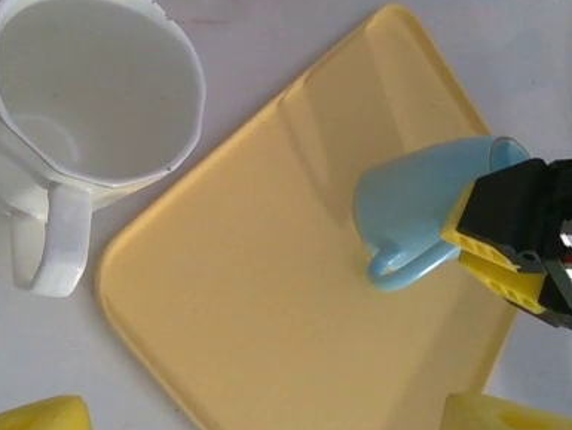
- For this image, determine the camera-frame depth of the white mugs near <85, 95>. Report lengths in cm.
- Its depth is about 27.4 cm.
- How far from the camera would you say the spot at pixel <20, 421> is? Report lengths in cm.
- The depth is 8.0 cm.
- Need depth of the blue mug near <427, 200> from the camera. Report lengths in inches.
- Roughly 14.6 in from the viewpoint.
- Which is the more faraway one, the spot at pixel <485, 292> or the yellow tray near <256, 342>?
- The spot at pixel <485, 292>, I'd say.
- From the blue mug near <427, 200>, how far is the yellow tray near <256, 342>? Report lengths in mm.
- Close to 138 mm.
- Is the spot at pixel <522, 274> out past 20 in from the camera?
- no
